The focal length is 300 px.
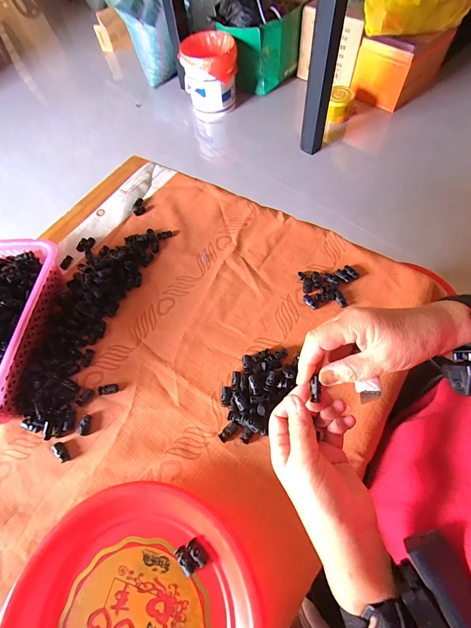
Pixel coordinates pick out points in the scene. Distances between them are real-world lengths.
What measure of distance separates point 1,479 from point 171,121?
182.9 centimetres

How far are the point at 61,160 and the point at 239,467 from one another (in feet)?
5.309

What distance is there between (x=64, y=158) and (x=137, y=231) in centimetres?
118.9

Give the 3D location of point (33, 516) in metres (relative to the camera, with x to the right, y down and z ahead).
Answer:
(-0.251, 0.252, 0.375)

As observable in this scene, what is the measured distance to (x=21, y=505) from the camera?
1.256ft

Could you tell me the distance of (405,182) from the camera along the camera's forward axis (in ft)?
5.015

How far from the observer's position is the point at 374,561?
22.8 centimetres

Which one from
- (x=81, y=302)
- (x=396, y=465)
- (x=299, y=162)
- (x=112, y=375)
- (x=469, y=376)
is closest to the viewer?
(x=469, y=376)

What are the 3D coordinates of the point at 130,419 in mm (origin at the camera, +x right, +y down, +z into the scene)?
(-146, 146, 421)

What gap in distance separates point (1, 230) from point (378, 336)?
1579 millimetres

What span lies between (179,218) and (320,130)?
1086 mm

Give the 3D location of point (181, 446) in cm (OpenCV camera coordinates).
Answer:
(-7.2, 17.5, 39.8)

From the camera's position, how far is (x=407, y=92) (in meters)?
1.494

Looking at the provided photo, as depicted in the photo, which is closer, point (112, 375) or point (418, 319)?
point (418, 319)

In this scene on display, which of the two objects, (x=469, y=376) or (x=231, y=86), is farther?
(x=231, y=86)

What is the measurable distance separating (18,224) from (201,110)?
1032 millimetres

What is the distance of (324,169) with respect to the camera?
140.8 cm

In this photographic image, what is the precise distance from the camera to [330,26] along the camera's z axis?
0.899 metres

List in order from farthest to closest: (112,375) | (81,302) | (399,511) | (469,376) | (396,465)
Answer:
(81,302), (112,375), (396,465), (399,511), (469,376)

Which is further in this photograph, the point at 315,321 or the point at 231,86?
the point at 231,86

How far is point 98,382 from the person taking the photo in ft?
1.471

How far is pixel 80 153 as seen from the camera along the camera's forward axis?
4.620 ft

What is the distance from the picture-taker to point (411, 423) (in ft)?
1.246
